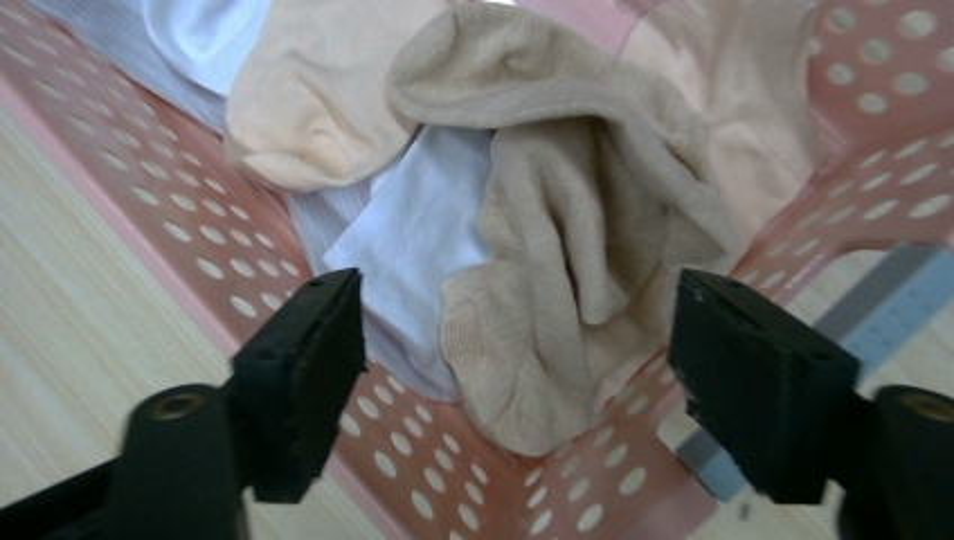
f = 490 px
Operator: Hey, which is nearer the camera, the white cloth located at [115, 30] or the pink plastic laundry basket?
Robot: the pink plastic laundry basket
